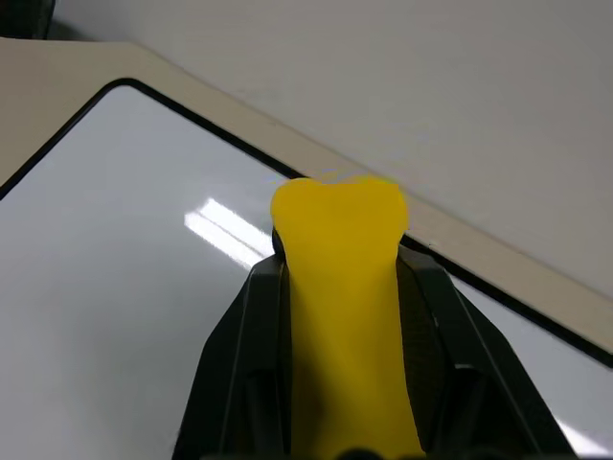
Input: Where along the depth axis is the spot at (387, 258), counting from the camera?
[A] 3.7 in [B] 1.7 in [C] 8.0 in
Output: [A]
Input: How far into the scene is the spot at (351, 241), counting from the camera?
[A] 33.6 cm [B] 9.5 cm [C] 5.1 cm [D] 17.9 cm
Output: [B]
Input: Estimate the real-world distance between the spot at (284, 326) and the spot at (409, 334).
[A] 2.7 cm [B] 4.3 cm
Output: [A]
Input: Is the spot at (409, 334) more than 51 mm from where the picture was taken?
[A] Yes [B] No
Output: [A]
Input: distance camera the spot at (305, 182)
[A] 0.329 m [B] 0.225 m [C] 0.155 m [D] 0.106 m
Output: [D]
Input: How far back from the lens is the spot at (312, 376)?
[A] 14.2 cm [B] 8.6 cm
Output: [B]
